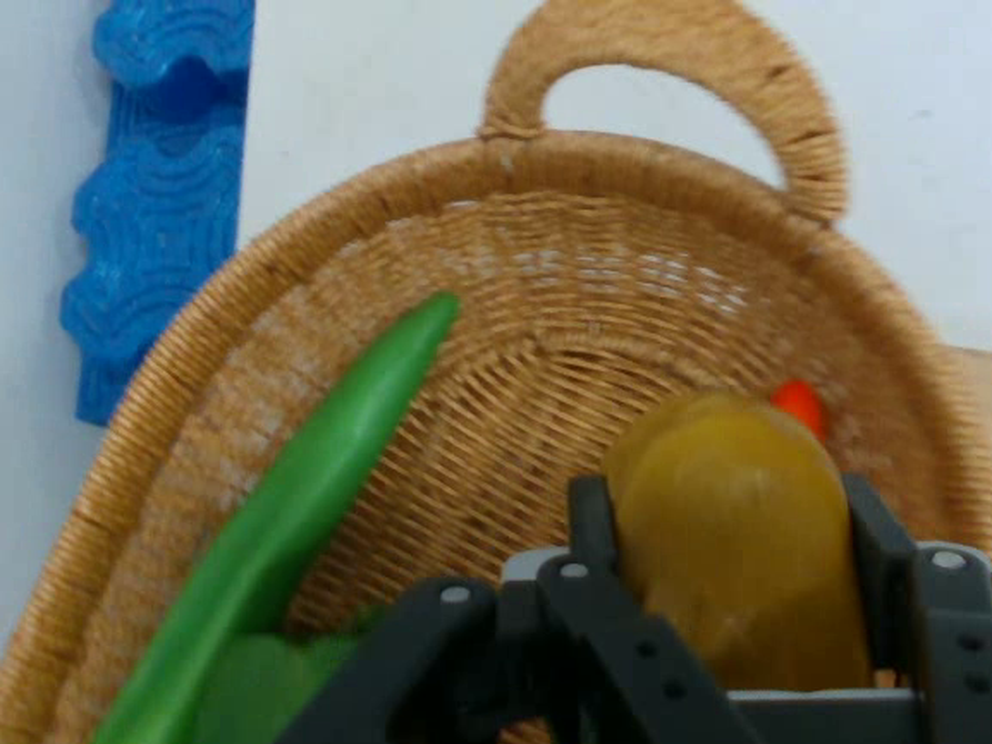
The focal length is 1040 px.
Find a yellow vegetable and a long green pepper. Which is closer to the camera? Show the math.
Yellow vegetable: at (728, 493), depth: about 16.8 cm
Long green pepper: at (238, 591), depth: about 33.1 cm
Depths: 16.8 < 33.1
Answer: yellow vegetable
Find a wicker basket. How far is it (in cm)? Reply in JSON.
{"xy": [624, 270], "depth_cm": 35.3}
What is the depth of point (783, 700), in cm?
11.8
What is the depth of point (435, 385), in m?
0.373
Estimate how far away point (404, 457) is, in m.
0.371
